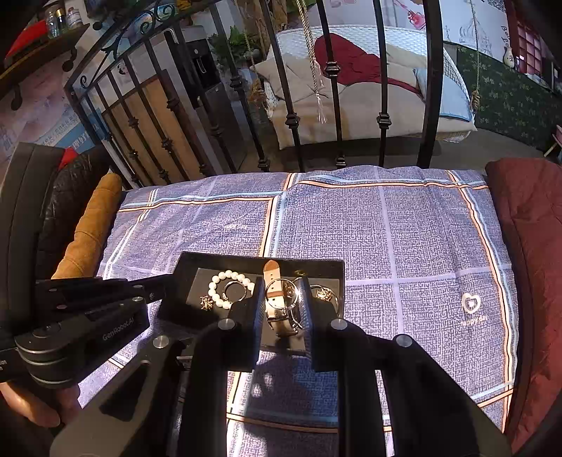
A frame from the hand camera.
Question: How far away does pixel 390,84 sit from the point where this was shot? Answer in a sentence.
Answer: Pixel 390,84 is at a depth of 901 mm.

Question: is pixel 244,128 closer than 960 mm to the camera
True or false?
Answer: False

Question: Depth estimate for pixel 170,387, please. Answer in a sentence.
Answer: In this image, the depth of pixel 170,387 is roughly 51 mm.

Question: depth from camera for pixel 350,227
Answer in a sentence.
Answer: The depth at pixel 350,227 is 275 mm.

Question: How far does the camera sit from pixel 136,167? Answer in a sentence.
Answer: From where the picture was taken, pixel 136,167 is about 784 mm away.

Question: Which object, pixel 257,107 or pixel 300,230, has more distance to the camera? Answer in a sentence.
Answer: Comparing how far pixel 257,107 and pixel 300,230 are from the camera, the farther is pixel 257,107.

